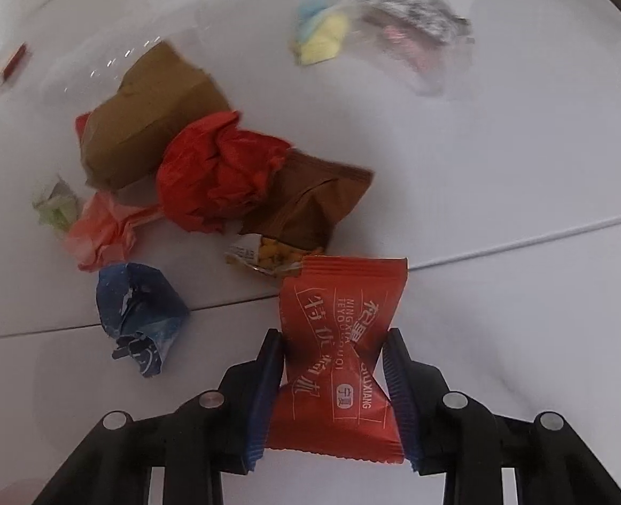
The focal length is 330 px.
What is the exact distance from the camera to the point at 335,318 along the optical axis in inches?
4.04

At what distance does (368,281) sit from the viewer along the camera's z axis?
0.101 metres

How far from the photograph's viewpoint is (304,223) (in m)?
0.135

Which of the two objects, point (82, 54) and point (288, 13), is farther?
point (82, 54)

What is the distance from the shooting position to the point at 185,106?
0.437 feet

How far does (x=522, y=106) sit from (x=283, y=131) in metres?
0.153

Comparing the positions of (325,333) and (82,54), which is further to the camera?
(82,54)

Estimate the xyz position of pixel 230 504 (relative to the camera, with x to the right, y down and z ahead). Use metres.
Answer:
(-0.040, 0.117, 0.118)

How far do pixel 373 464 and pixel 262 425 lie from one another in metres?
0.071

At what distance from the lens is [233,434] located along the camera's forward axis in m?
0.068

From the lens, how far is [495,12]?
7.92 inches

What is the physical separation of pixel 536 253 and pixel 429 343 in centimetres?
7.3

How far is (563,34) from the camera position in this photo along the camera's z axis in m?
0.191

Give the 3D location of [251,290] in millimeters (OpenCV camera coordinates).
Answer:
(-27, 17, 147)

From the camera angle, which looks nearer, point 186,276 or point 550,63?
point 186,276

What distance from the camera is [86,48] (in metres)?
0.254

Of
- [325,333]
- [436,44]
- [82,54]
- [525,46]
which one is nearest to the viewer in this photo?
[325,333]

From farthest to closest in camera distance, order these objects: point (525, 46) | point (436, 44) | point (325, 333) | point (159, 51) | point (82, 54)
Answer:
point (82, 54)
point (525, 46)
point (436, 44)
point (159, 51)
point (325, 333)

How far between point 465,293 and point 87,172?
0.187 metres

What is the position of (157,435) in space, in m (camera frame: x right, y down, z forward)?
(-0.040, 0.046, 0.068)

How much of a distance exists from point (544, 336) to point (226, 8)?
1.105ft

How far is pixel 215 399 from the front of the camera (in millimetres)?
76

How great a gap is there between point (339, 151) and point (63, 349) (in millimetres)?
196
